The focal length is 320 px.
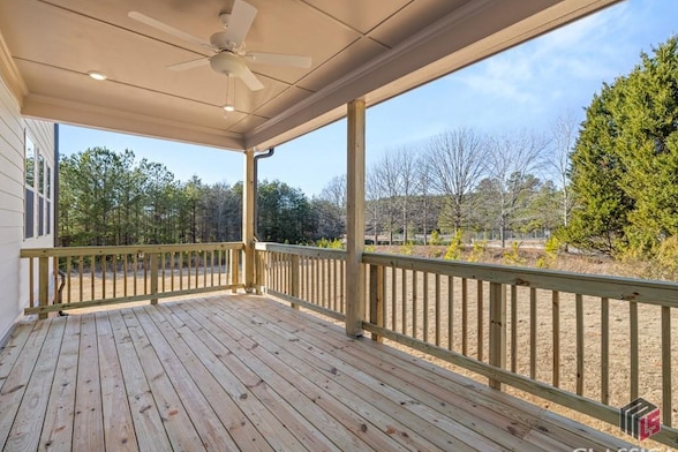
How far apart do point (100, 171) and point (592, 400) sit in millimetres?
10090

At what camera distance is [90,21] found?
239cm

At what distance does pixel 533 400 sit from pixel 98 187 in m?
9.66

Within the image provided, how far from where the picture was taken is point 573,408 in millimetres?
1889

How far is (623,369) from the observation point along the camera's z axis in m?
2.68

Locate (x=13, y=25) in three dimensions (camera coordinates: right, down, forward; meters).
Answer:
(-2.45, -1.51, 2.46)

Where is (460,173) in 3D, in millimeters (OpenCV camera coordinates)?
(1127, -485, 2945)

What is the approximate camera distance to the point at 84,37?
102 inches

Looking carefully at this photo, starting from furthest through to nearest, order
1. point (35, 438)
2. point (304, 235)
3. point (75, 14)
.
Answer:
point (304, 235), point (75, 14), point (35, 438)

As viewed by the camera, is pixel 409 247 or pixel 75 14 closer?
pixel 75 14

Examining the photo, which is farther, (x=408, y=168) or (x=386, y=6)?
(x=408, y=168)

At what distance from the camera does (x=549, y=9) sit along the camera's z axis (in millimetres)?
1810

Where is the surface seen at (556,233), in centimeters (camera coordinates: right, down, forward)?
(151, 5, 220)

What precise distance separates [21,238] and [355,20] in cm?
459

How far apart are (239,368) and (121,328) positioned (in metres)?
1.93

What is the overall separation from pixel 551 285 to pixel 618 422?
769 mm

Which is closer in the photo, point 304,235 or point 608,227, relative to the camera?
point 608,227

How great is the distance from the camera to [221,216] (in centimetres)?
829

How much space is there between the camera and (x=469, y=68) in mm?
2550

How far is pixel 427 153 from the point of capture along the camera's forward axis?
3.42 meters

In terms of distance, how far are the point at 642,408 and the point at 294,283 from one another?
3.61 m

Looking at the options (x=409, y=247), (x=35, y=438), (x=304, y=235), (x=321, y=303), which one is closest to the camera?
(x=35, y=438)

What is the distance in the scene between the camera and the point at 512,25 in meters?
1.96
